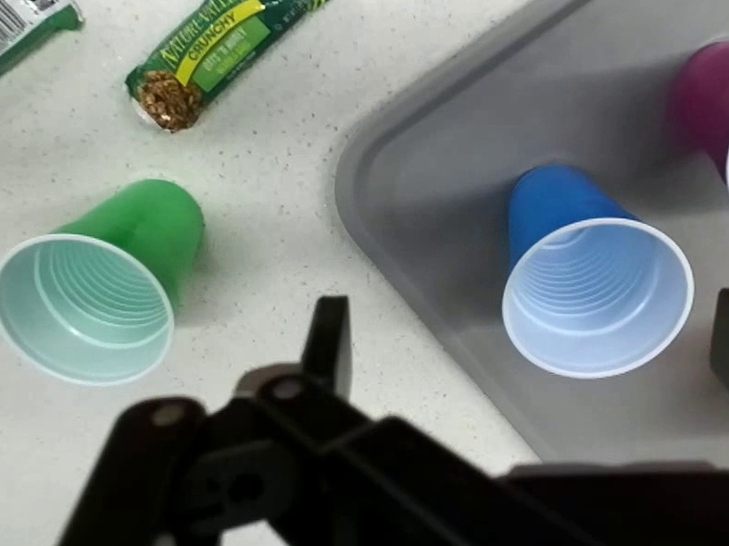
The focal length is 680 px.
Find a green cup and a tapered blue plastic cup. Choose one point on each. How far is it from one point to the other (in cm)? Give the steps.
Green cup: at (88, 281), depth ~ 40.6 cm
Tapered blue plastic cup: at (598, 293), depth ~ 38.8 cm
Offset across the image ~ 30.1 cm
Depth offset = 40.6 - 38.8 = 1.8 cm
Total distance = sqrt(offset across the image**2 + depth offset**2) = sqrt(30.1**2 + 1.8**2) = 30.2 cm
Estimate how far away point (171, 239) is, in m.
0.381
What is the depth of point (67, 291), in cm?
39.1
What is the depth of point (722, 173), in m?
0.323
